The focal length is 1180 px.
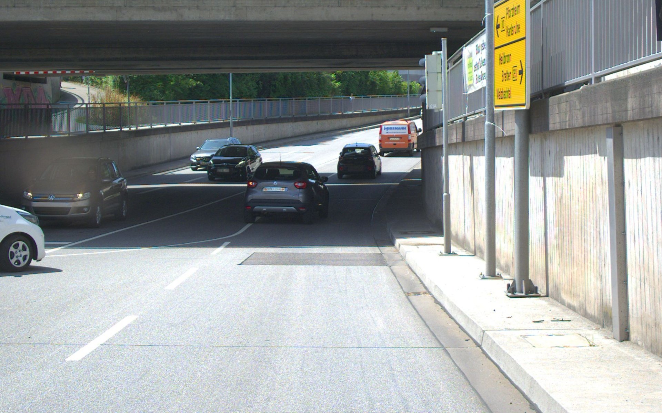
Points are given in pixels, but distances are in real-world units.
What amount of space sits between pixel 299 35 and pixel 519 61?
2057cm

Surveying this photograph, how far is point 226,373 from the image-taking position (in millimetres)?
9325

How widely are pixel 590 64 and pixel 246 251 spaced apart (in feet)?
38.4

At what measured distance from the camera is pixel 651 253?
29.8 feet

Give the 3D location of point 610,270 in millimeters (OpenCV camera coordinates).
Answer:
(2519, 608, 10579)

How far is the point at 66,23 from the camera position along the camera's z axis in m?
27.4

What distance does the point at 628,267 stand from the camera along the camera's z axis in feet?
31.3

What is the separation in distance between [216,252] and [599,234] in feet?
39.1

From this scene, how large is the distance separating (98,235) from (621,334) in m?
17.4

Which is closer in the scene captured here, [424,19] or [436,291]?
[436,291]

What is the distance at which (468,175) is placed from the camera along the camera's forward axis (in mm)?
21163

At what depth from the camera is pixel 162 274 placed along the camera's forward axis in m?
17.7

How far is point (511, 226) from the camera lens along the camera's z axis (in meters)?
16.2

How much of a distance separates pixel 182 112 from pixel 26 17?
116ft

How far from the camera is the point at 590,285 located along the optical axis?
11345 mm

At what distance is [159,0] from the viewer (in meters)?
27.2

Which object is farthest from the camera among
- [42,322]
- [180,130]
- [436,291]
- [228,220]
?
[180,130]

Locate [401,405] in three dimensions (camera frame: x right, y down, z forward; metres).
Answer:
(0.50, 1.37, 8.02)

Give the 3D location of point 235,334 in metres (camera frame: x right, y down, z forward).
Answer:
(-0.92, 1.29, 11.59)

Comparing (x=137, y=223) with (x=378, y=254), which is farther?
(x=137, y=223)

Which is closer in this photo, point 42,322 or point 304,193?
point 42,322

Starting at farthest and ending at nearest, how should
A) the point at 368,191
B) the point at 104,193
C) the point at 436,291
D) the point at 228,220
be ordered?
the point at 368,191
the point at 228,220
the point at 104,193
the point at 436,291

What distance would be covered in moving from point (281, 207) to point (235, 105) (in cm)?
4184
